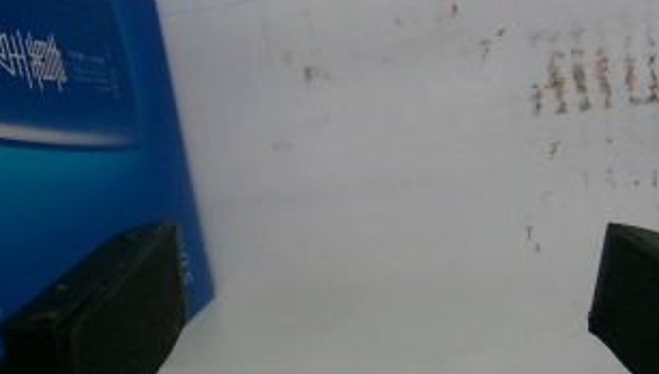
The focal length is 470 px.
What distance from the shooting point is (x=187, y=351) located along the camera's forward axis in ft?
0.930

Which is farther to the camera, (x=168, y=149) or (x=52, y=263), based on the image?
(x=168, y=149)

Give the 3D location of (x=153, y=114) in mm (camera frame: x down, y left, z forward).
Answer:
(-35, 87, 232)

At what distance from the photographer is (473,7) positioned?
0.764ft

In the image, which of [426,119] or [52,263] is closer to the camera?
[52,263]

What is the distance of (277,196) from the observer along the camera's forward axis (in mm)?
261

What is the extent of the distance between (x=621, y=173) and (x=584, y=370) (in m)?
0.113

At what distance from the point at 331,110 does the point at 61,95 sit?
0.416ft

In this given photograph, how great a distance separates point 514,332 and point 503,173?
0.298 ft

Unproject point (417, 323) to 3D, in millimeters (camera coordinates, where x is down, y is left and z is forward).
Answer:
(78, -51, 263)

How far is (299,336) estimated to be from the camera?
0.273 meters

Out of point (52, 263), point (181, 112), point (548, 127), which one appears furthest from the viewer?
point (181, 112)

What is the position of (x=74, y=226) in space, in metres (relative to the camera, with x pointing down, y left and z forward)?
(0.014, 0.091, 0.166)

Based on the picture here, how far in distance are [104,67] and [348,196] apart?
0.132 meters

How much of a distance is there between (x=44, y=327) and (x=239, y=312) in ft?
0.731

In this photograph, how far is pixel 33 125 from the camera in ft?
0.503

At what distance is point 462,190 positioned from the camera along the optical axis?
9.75 inches

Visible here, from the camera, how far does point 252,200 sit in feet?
0.863

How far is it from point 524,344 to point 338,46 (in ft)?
0.637

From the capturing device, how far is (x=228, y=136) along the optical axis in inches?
10.19

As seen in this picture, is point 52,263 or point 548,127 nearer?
point 52,263

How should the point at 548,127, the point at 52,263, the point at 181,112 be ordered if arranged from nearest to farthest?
1. the point at 52,263
2. the point at 548,127
3. the point at 181,112

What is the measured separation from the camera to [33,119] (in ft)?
0.504
